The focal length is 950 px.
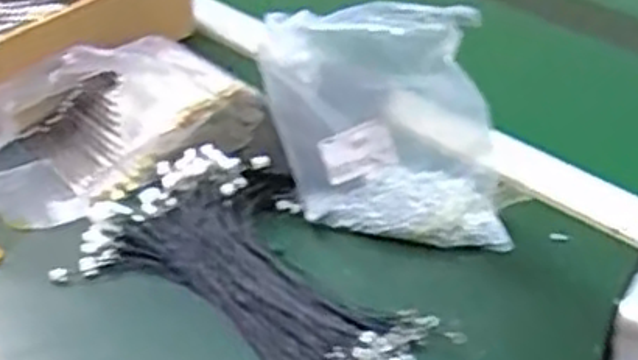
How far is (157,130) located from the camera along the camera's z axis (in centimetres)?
58.8

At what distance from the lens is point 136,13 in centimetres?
72.6

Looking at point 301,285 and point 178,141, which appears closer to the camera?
point 301,285

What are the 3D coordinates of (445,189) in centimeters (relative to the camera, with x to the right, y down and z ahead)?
(7.2, 0.5, 53.1)

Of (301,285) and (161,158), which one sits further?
(161,158)

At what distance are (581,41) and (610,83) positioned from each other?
4.9 centimetres

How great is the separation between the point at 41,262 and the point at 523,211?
0.275 m

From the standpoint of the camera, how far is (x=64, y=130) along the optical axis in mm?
659

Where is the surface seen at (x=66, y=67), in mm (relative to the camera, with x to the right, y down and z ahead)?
(-155, -69, 601)

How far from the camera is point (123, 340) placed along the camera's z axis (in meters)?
0.492

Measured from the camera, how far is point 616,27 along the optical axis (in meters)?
0.855

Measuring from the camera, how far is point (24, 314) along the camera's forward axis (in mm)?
509

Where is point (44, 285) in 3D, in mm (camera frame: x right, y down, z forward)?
(-148, 58, 525)

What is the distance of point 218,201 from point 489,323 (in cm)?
17.6

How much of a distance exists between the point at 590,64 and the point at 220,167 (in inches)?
17.97

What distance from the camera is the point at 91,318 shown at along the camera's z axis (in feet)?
1.653

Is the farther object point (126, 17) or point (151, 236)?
point (126, 17)

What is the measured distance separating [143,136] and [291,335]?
0.174m

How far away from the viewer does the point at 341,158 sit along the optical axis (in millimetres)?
530

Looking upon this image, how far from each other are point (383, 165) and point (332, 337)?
0.115 metres

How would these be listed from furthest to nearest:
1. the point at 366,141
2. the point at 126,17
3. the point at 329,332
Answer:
the point at 126,17, the point at 366,141, the point at 329,332

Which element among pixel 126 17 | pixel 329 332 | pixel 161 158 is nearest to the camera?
pixel 329 332

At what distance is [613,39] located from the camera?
2.834ft
